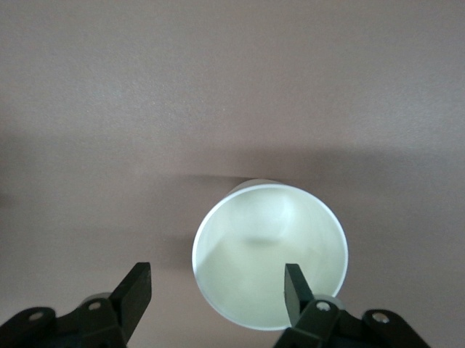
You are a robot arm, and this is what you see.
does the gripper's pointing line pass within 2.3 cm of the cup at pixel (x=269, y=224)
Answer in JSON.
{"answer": false}

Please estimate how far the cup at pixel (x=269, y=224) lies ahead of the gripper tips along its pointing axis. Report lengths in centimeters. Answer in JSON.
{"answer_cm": 5.7}

